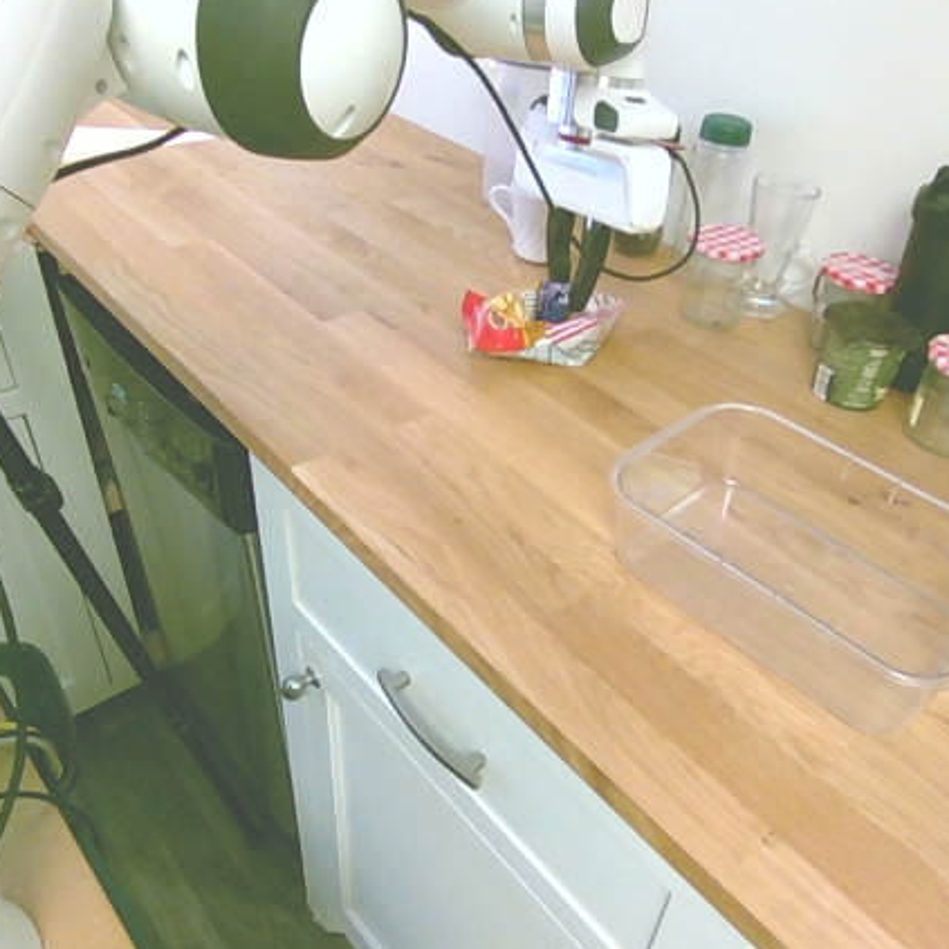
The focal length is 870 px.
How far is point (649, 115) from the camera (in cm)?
75.4
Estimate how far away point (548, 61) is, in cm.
70.3
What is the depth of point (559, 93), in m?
0.78
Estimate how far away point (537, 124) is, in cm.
85.7
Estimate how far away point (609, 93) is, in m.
0.77
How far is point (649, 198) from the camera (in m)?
0.77
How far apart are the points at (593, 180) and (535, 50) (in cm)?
13.9
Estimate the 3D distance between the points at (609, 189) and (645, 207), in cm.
4.1
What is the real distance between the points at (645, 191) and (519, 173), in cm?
18.6
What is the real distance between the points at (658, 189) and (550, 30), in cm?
16.6
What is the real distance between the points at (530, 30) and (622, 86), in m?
0.12
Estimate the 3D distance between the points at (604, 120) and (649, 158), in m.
0.05
